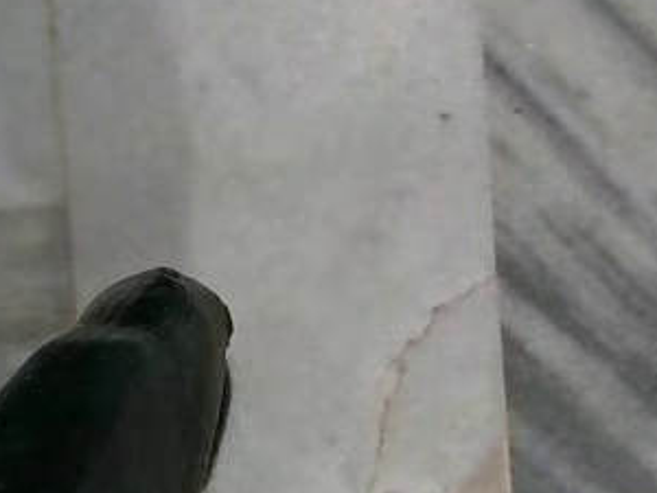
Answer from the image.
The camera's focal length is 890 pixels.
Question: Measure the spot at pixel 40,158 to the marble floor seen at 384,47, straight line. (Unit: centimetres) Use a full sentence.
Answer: The actual distance between the spot at pixel 40,158 and the marble floor seen at 384,47 is close to 24.1 centimetres.

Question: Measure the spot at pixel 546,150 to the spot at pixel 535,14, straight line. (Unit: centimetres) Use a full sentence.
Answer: The actual distance between the spot at pixel 546,150 and the spot at pixel 535,14 is close to 9.4 centimetres.

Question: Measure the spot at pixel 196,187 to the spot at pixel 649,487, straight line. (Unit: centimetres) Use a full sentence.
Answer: The actual distance between the spot at pixel 196,187 and the spot at pixel 649,487 is close to 38.5 centimetres.

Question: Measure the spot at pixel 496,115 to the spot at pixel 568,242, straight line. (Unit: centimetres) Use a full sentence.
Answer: The actual distance between the spot at pixel 496,115 and the spot at pixel 568,242 is close to 10.3 centimetres.

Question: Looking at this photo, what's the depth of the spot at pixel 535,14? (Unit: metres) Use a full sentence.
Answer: From the viewpoint of this photo, the spot at pixel 535,14 is 0.606 metres away.

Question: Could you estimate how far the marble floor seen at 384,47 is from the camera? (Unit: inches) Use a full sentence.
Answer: Looking through the camera, the marble floor seen at 384,47 is about 23.9 inches away.

